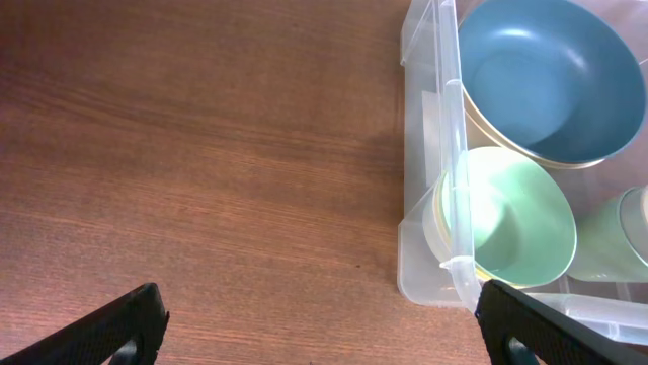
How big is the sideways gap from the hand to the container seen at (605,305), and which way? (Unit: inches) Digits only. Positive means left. -7.0
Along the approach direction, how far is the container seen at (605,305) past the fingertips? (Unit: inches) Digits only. 3.1
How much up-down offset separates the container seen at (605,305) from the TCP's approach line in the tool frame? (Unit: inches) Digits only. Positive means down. +3.4
